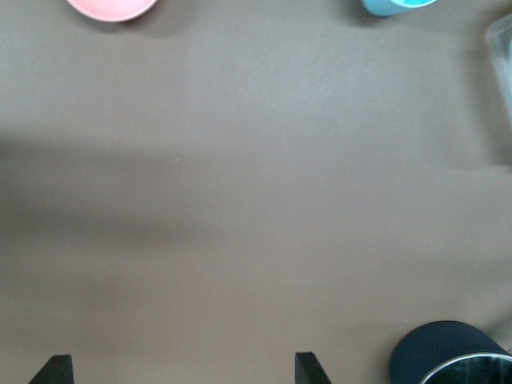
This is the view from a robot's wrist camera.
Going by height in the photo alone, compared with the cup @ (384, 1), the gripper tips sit lower.
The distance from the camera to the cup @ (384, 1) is 16 inches.
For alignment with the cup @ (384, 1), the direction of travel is right.
